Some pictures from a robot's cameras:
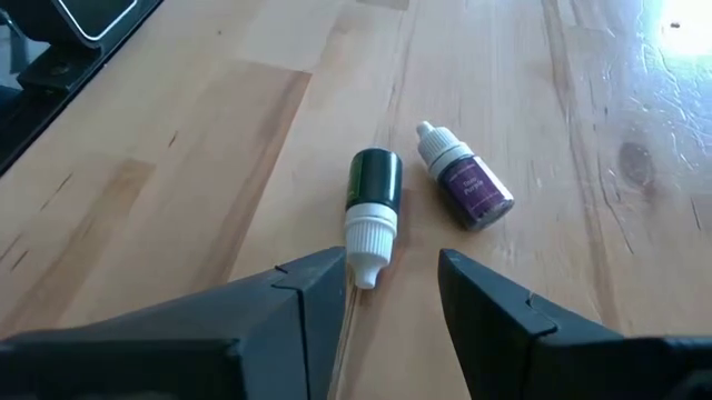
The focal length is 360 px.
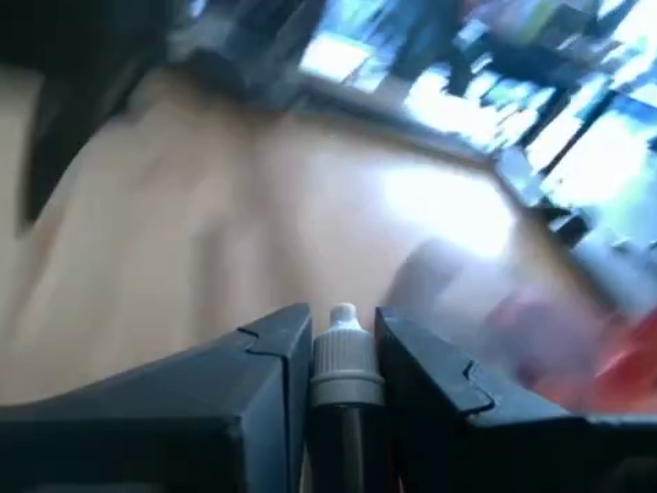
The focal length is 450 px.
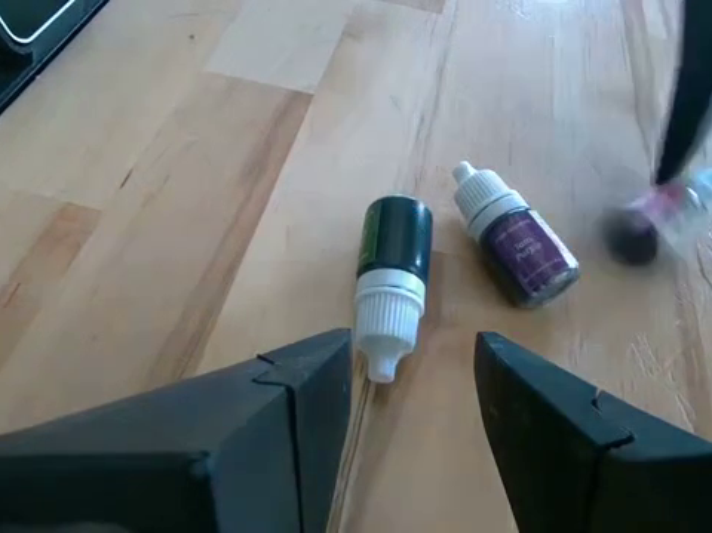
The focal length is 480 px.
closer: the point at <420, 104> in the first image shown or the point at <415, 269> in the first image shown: the point at <415, 269> in the first image shown
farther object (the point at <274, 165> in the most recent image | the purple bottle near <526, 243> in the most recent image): the point at <274, 165> in the most recent image
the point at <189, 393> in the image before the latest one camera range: 0.06 m
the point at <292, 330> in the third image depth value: 0.13 m
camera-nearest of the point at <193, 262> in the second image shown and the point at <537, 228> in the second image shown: the point at <193, 262> in the second image shown
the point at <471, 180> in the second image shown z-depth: 0.56 m
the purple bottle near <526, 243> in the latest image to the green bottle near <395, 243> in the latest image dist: 0.04 m
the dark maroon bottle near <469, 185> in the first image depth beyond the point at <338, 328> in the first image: 0.04 m
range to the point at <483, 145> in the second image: 0.62 m
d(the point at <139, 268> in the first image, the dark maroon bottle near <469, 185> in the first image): 0.12 m
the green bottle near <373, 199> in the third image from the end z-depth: 0.12 m
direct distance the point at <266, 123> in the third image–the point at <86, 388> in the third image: 0.10 m
